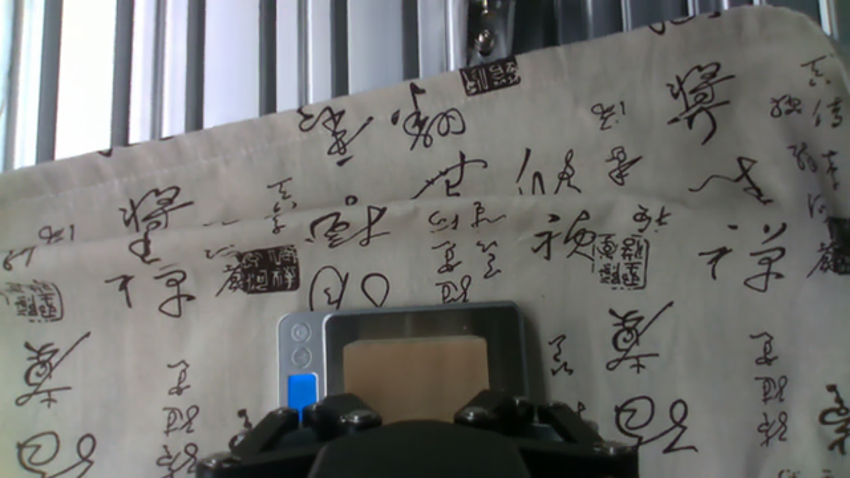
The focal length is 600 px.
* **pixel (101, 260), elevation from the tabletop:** 1.1 inches
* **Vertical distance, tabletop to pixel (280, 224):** 1.1 inches
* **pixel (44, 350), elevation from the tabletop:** 0.0 inches
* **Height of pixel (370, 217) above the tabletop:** 0.9 inches
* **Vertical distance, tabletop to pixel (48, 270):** 1.2 inches
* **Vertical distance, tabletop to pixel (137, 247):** 1.2 inches
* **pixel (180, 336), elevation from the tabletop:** 0.0 inches
